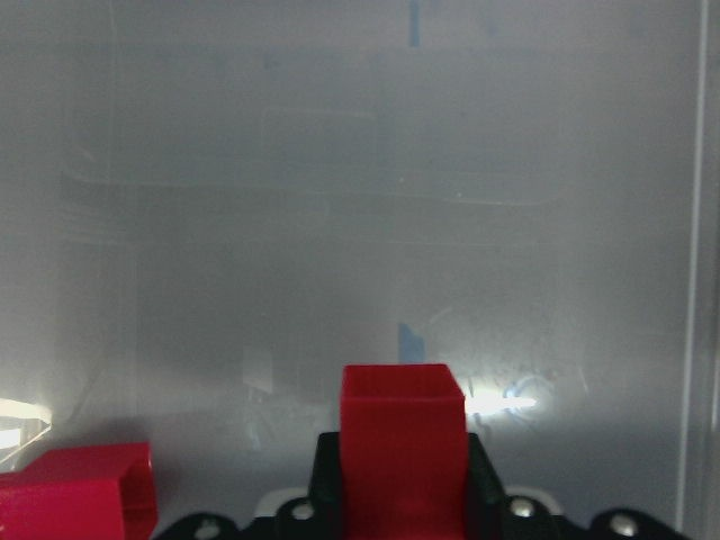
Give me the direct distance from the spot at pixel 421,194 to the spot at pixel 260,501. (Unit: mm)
132
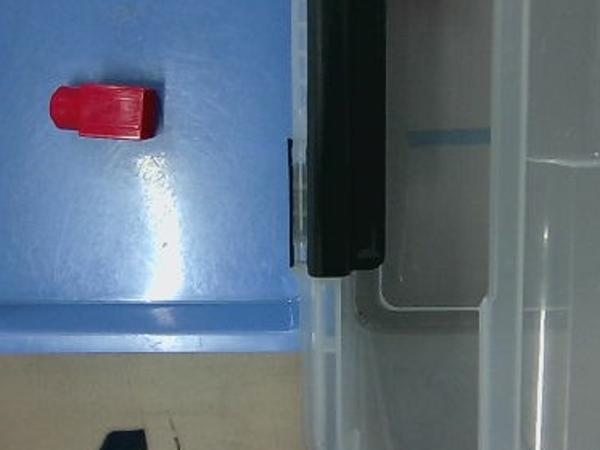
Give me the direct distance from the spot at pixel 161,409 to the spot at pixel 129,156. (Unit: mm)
165
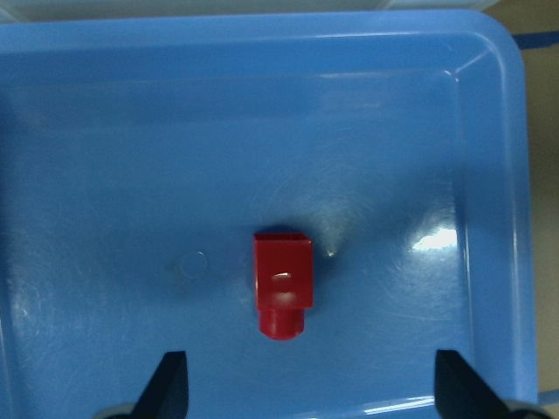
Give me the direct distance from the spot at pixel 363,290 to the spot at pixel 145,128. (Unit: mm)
163
